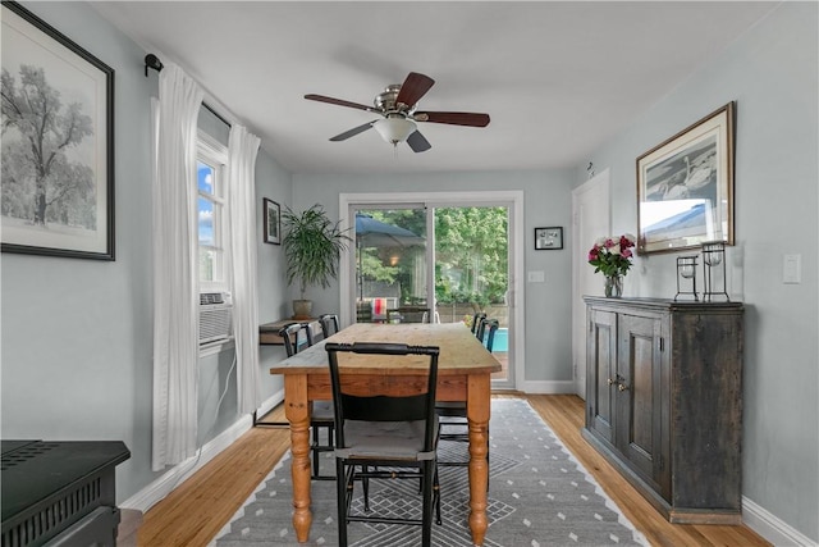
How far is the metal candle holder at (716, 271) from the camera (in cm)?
232.8
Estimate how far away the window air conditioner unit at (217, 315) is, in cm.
307.0
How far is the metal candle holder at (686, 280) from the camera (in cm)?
256.8
